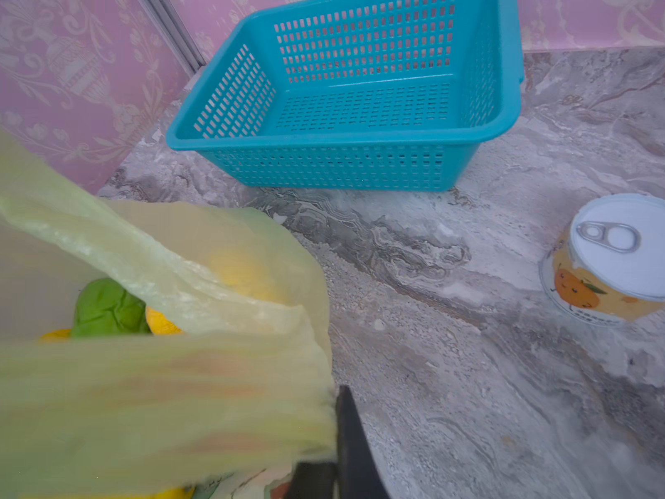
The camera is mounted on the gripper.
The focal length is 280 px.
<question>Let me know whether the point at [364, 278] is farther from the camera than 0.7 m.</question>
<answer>No.</answer>
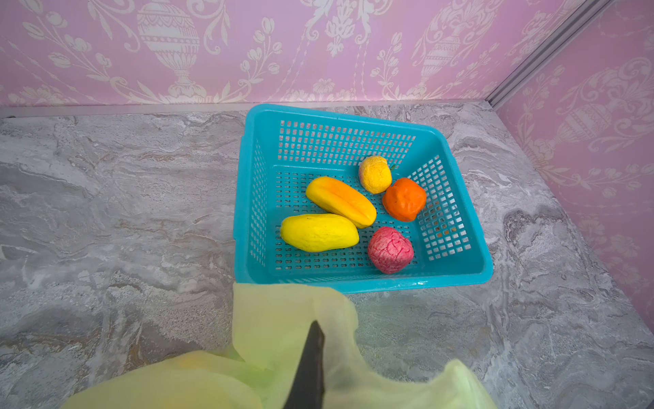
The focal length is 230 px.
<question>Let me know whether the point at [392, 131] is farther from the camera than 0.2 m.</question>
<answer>Yes.</answer>
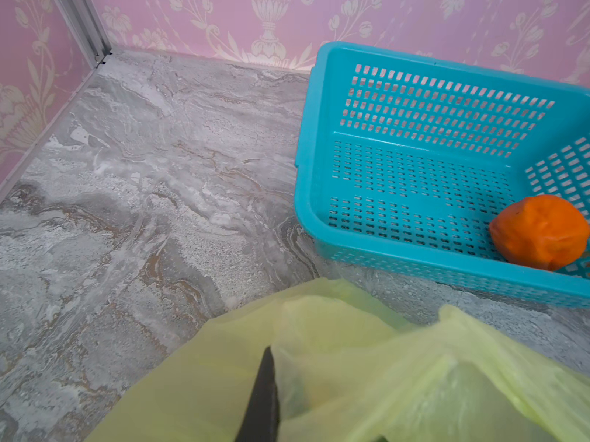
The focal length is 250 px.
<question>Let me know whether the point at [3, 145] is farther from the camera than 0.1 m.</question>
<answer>Yes.</answer>
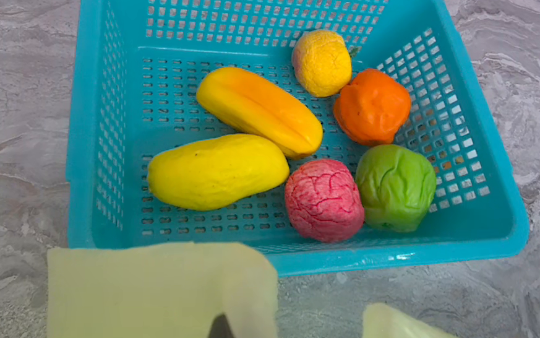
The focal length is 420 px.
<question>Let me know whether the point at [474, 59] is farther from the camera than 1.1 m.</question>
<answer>No.</answer>
